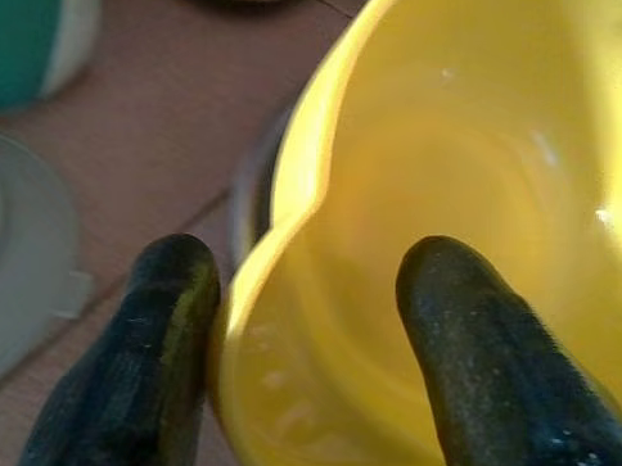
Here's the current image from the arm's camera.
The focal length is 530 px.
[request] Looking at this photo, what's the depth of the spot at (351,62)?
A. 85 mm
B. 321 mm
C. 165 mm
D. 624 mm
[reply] A. 85 mm
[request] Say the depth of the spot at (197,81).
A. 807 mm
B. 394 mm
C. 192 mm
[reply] C. 192 mm
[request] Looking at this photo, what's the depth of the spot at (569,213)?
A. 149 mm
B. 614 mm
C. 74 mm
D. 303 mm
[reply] A. 149 mm
